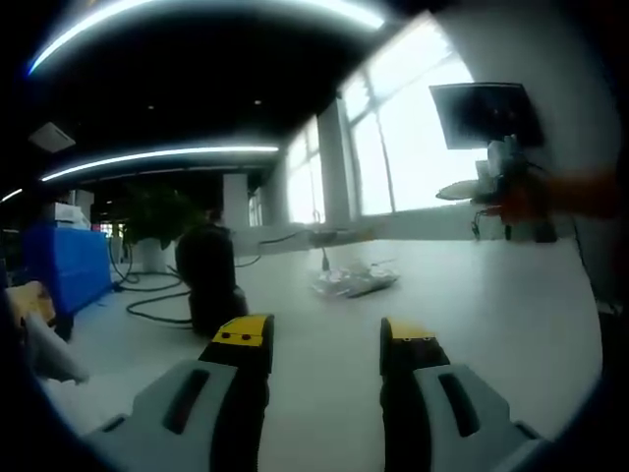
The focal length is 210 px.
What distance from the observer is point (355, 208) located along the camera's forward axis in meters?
2.679

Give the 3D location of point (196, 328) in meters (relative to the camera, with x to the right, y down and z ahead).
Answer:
(-0.168, 0.123, 0.225)

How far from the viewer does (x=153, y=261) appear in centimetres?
58.9

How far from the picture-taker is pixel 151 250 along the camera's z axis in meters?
0.581

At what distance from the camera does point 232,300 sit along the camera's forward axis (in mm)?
225

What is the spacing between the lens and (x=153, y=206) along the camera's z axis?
18.51 inches

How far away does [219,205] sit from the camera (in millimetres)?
4639

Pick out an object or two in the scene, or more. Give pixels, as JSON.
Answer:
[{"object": "dark monitor", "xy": [486, 112]}, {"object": "packet", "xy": [356, 280]}]

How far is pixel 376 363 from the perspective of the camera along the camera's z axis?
0.167 meters

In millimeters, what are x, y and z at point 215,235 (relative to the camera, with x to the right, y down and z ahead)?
(-118, -2, 213)

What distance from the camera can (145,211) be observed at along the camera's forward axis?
17.98 inches
